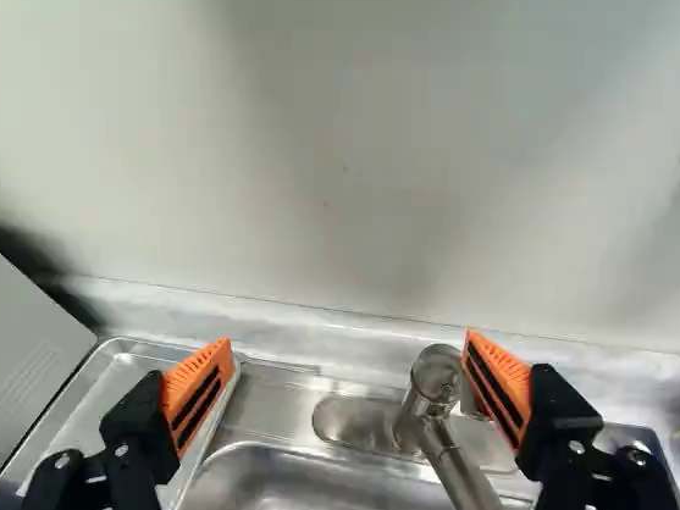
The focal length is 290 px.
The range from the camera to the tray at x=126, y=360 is 449 mm.
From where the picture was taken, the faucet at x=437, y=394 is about 236 mm away.
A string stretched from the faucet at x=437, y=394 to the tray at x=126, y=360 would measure 472 mm.
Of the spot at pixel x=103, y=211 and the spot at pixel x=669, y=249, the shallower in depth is the spot at pixel x=669, y=249.
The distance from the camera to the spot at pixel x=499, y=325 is 351 mm.
